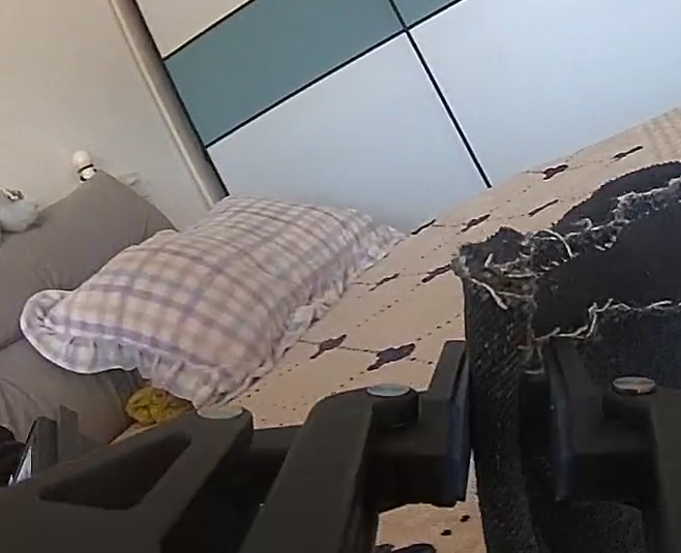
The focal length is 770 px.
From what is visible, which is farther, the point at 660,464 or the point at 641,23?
the point at 641,23

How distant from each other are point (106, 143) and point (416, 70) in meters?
0.869

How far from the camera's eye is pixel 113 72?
2151 millimetres

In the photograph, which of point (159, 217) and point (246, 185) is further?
point (246, 185)

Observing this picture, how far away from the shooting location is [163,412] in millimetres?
1203

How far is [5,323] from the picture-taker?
1218mm

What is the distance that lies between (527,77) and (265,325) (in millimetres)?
1099

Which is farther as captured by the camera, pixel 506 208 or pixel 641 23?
pixel 641 23

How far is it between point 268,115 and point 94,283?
3.619ft

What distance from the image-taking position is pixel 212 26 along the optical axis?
2204 millimetres

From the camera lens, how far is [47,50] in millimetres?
1910

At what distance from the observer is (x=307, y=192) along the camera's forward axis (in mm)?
2255

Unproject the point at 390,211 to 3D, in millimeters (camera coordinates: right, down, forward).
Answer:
(141, -184, 2174)

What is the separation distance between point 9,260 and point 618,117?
147.4cm

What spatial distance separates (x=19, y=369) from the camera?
46.50 inches

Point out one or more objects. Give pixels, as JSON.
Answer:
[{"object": "dark jeans", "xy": [622, 284]}]

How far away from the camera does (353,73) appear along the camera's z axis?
6.857ft

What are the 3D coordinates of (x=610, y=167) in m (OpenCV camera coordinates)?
(0.443, -0.177, 1.208)
